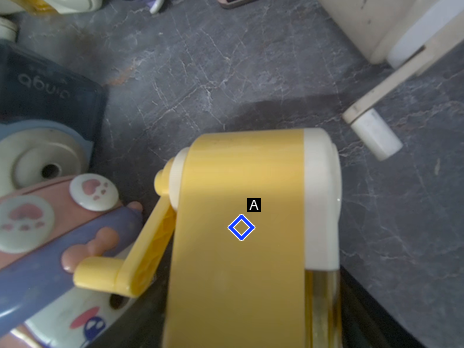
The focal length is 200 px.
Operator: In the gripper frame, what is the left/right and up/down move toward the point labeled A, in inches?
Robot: 0.2 left and 1.6 up
